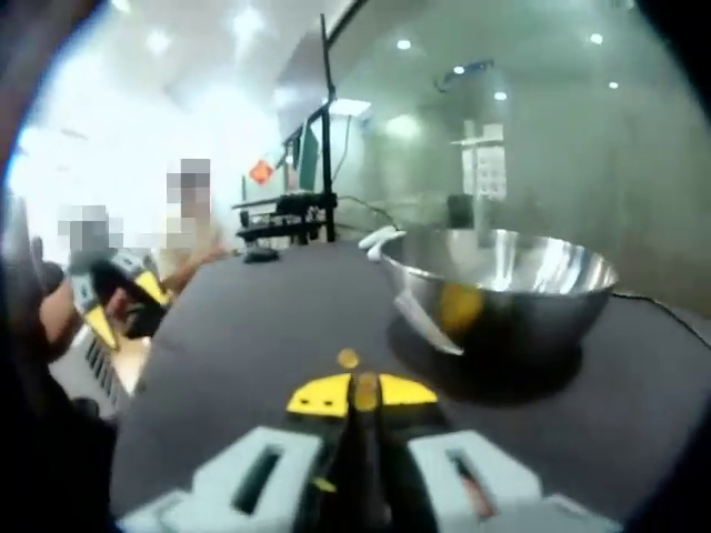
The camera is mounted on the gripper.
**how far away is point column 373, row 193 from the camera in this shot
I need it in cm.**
109.8 cm

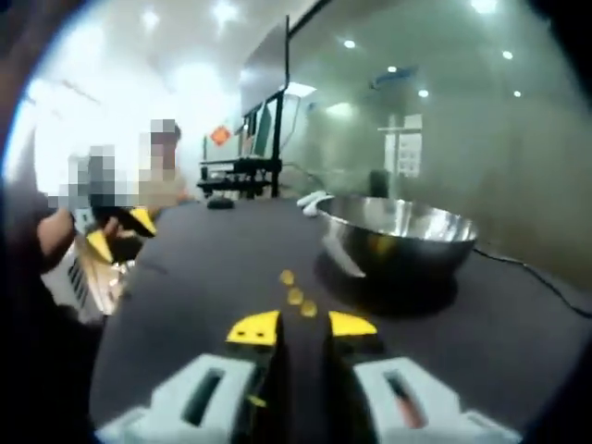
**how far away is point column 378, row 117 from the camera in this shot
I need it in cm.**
63.9 cm

